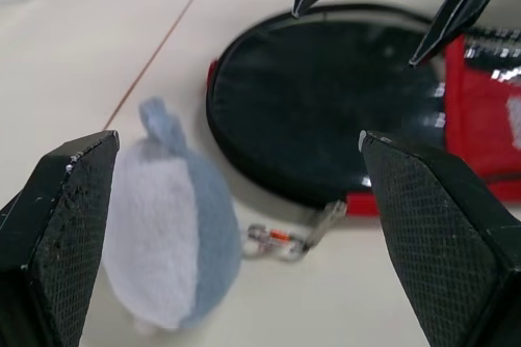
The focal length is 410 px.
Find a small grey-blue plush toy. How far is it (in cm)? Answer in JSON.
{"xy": [173, 237], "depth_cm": 16.3}
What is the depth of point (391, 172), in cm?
8.6
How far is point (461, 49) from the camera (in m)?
0.274
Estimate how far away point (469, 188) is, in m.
0.069
